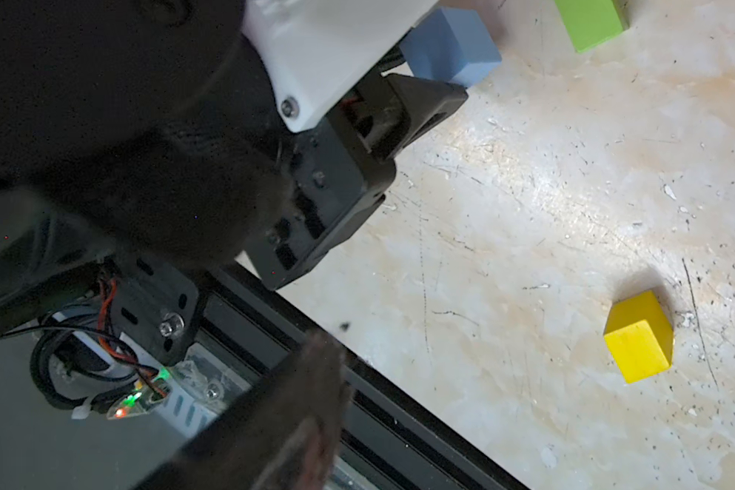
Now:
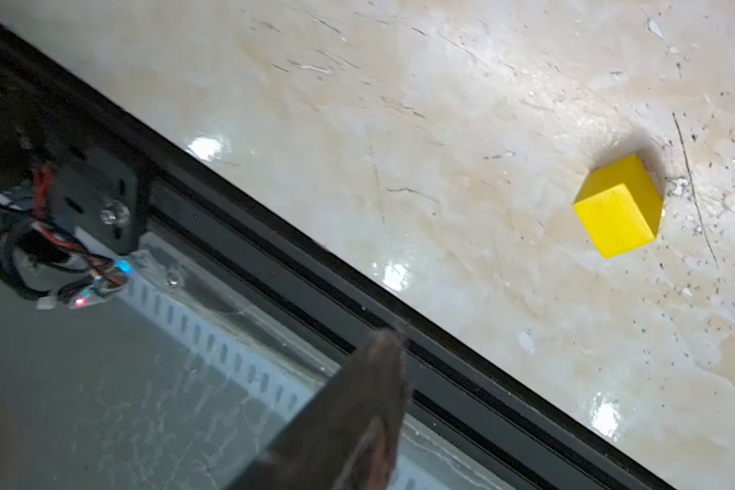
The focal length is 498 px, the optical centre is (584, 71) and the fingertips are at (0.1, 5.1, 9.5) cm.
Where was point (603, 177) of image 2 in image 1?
[625, 309]
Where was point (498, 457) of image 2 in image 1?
out of view
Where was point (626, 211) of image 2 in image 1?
[647, 343]
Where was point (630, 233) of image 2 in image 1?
[650, 362]
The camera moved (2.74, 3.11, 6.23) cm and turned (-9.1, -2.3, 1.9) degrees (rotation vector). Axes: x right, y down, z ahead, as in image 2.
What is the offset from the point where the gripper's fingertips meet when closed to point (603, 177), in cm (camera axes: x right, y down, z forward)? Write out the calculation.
Match in image 1: (625, 309)
Lens distortion: small
With the camera's turn undone = (625, 309) rotated by (9.1, 2.3, -1.9) degrees = (648, 217)
Shift in x = 648 − 603 = 45 px
Pixels from centre = 648 − 584 = 64 px
Depth = (focal length × move right − pixels from centre × move ahead) / shift = (498 × 2.74 − 64 × 6.23) / 45 = (1364.52 − 398.72) / 45 = 965.8 / 45 = 21.5 cm
Right of the camera ≈ 0.8 cm
Down from the camera ≈ 4.2 cm
Offset = (right, down, depth) − fingertips = (0.8, 4.2, 21.5) − (0.1, 5.1, 9.5) = (0.7, -0.9, 12.0) cm
Between the fingers? no
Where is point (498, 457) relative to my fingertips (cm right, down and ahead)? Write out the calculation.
Match in image 1: out of view, so can't triangulate
Depth ≈ 27.8 cm
Right of the camera ≈ -4.8 cm
Down from the camera ≈ 20.1 cm
Offset = (right, down, depth) − fingertips = (-4.8, 20.1, 27.8) − (0.1, 5.1, 9.5) = (-4.9, 15.0, 18.3) cm
Between the fingers? no
